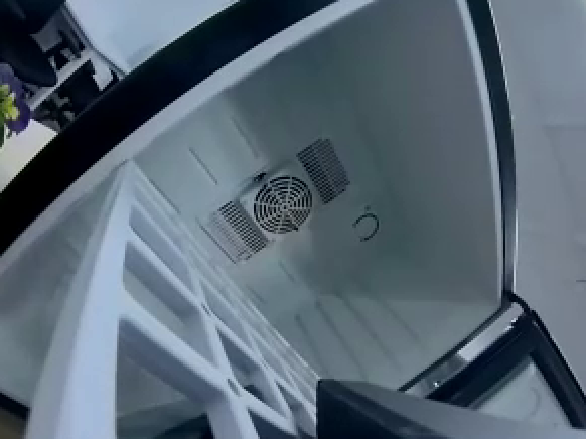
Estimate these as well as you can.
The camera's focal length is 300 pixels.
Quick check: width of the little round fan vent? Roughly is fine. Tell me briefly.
roughly 0.08 m
